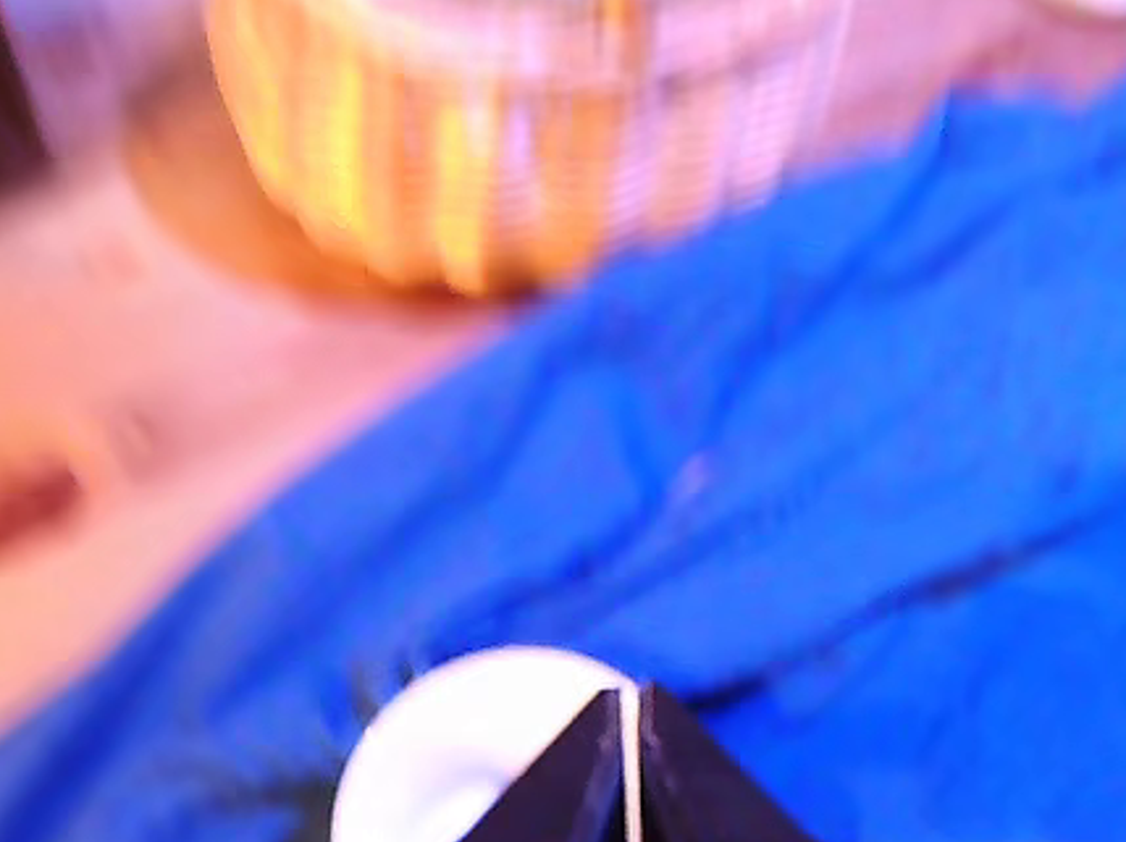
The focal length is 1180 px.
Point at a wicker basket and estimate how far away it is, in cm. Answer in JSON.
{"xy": [471, 142], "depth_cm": 35.3}
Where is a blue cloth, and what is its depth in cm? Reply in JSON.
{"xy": [982, 470], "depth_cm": 36.1}
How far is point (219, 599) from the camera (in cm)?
32.6
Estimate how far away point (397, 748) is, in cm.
26.6
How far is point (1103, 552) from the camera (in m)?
0.393
